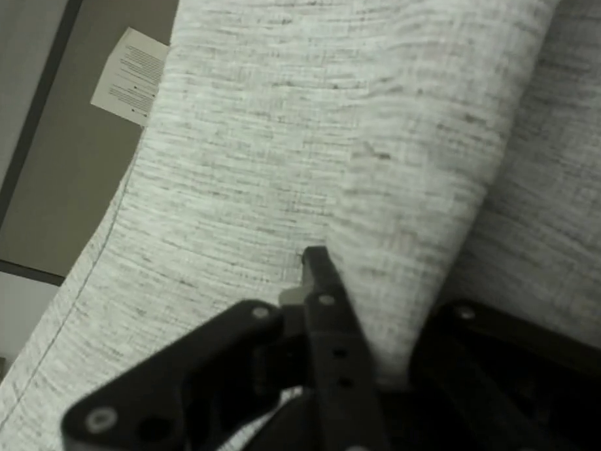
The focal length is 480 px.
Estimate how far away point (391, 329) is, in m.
0.106
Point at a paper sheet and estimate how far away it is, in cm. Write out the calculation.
Location: (131, 73)
Opposite edges: (117, 115), (148, 37)
Span in pixels = sqrt((148 - 117)^2 + (115 - 37)^2) = 84 px
True span: about 28.4 cm
Distance = focal length * true span / span in pixels = 480 * 28.4 / 84 = 162.3 cm
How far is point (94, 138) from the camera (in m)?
1.669
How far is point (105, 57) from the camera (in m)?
1.622
